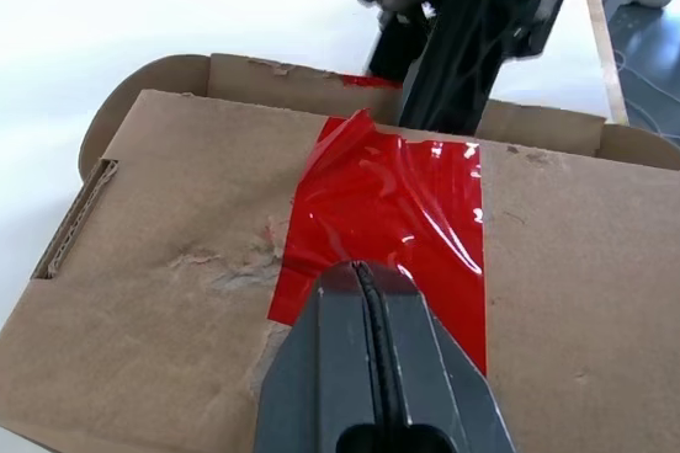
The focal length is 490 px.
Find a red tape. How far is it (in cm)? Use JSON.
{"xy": [386, 198], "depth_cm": 12.4}
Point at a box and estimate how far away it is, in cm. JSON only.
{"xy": [128, 358], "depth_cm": 9.9}
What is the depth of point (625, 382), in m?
0.10
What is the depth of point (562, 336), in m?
0.10
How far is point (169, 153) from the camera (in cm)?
13.2
